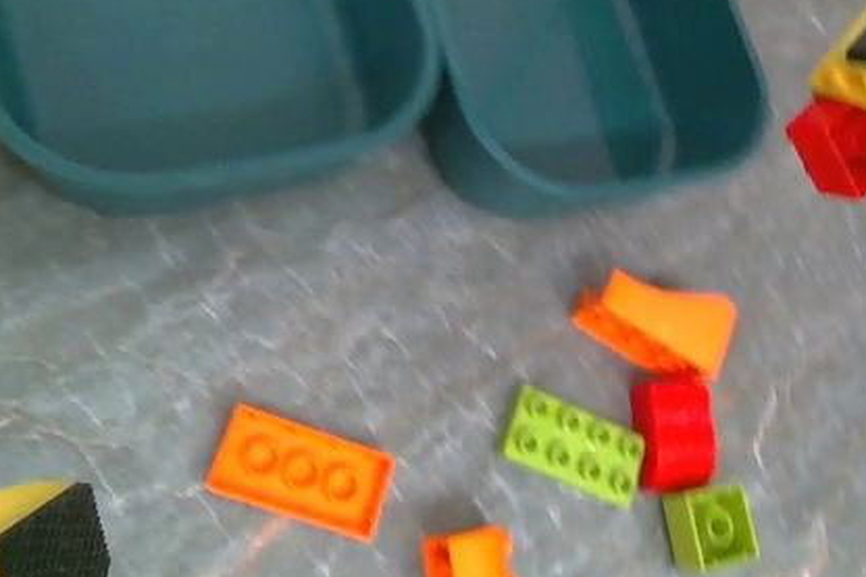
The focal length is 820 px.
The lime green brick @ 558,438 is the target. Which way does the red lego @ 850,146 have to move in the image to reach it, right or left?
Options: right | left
left
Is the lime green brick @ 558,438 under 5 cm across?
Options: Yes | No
Yes
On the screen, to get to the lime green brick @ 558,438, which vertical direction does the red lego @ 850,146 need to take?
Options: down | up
down
